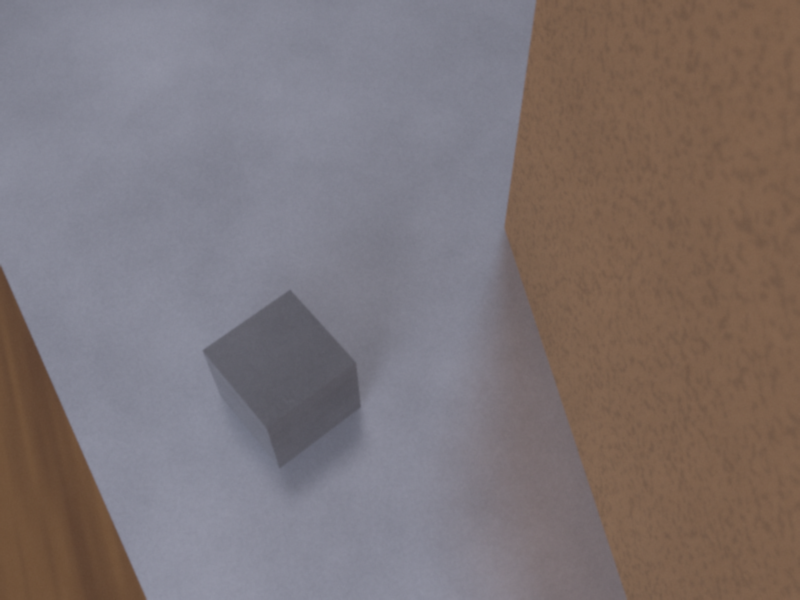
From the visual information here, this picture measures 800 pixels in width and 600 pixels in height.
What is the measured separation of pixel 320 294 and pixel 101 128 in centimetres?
8.6

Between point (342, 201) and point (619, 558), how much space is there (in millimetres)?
118

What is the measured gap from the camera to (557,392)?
246mm

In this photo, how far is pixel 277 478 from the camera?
23.6cm

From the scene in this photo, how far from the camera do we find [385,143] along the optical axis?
11.23 inches

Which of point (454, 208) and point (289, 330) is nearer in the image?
point (289, 330)

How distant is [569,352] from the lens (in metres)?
0.23

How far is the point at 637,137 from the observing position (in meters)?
0.16

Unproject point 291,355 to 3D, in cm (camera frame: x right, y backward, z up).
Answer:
(-2.4, -22.5, -1.2)

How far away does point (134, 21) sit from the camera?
310 millimetres

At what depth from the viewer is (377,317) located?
25.7 cm

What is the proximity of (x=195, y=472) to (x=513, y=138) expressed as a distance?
5.02 inches

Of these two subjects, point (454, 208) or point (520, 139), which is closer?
point (520, 139)

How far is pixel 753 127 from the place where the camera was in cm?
12.2

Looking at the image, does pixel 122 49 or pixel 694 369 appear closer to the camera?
pixel 694 369

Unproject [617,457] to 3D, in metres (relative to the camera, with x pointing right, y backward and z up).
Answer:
(0.045, -0.207, -0.032)

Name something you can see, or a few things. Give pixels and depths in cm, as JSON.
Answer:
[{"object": "cube", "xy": [284, 377], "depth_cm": 22.2}]

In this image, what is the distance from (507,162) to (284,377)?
0.10 m
